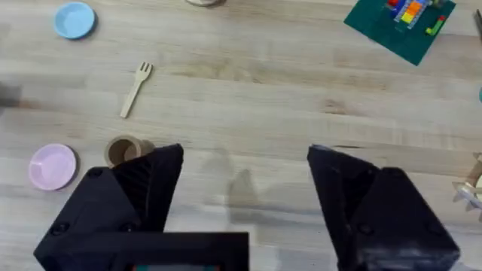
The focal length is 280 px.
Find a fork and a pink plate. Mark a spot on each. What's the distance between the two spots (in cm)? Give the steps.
Fork: pixel (144, 70), depth ≈ 51.5 cm
Pink plate: pixel (53, 165), depth ≈ 47.3 cm
Offset across the image ≈ 22.5 cm
Depth offset = 51.5 - 47.3 = 4.2 cm
Total distance = √(offset across the image² + depth offset²) = √(22.5² + 4.2²) = 22.9 cm
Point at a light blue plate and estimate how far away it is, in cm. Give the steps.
Pixel: (74, 22)
Edge pixels: (54, 20), (95, 20)
Span in the image = 95 - 54 = 41 px
Real span ≈ 8.0 cm
Depth = focal length × real span / span in the image = 280 × 8.0 / 41 = 54.6 cm
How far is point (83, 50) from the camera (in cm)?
52.7
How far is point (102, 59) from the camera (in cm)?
52.3
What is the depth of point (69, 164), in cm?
47.1
